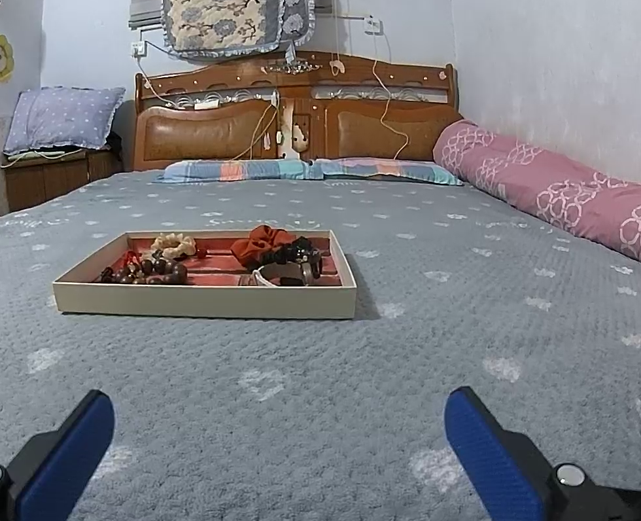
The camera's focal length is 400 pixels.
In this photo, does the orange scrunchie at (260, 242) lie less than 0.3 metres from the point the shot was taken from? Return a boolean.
False
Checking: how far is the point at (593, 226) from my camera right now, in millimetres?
Looks like 776 millimetres.
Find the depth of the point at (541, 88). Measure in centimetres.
That's 127.8 centimetres.
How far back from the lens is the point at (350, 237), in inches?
About 29.0 inches from the camera.
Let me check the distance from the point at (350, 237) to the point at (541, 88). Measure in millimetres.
About 1146 millimetres apart.
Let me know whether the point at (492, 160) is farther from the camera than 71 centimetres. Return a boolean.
True
